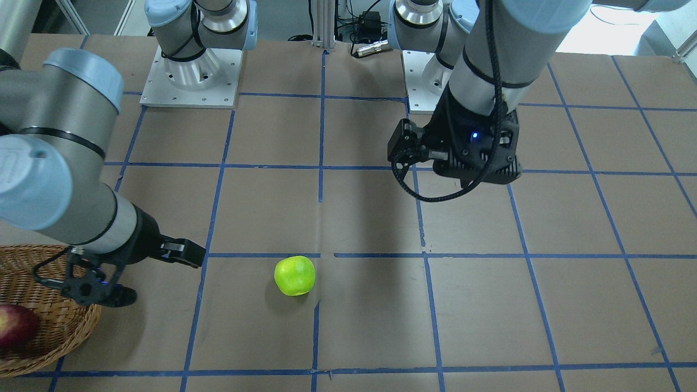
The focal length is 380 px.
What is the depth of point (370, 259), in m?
0.849
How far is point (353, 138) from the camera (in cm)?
102.8
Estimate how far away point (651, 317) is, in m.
0.820
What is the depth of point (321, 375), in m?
0.731
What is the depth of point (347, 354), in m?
0.750
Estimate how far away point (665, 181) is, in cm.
99.6
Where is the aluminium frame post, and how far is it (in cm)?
(323, 11), 109.2 cm
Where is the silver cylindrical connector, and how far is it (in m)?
(377, 47), 1.173 m
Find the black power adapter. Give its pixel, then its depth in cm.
(370, 27), 221.5 cm
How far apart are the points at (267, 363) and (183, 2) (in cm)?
82.7
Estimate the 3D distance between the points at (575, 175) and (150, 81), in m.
1.196
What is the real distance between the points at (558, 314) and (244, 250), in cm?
69.9
